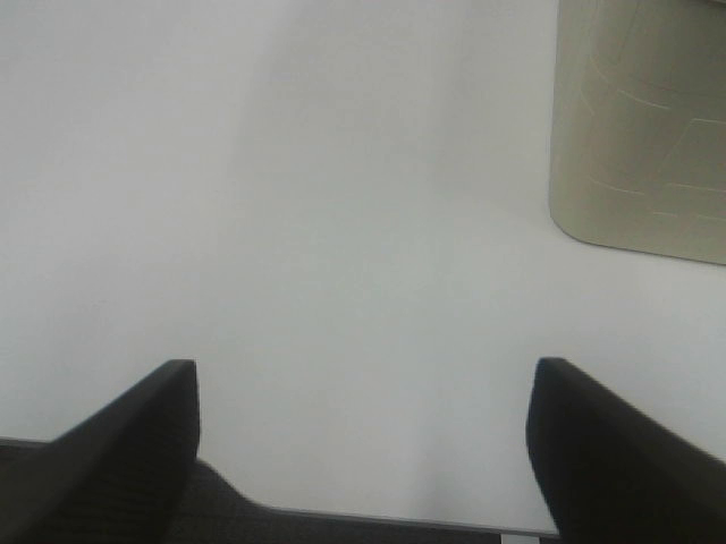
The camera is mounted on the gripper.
Tell me whether the spot at pixel (372, 287) is closer to the camera than the spot at pixel (554, 431). no
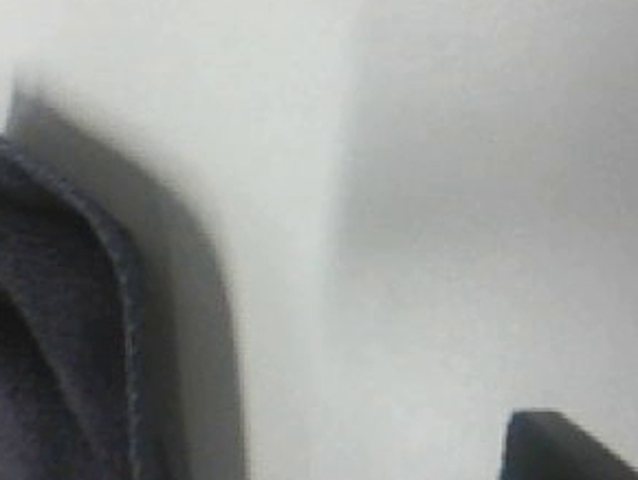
Tell me whether the spot at pixel (238, 377) is closer to the camera than the spot at pixel (441, 111). no
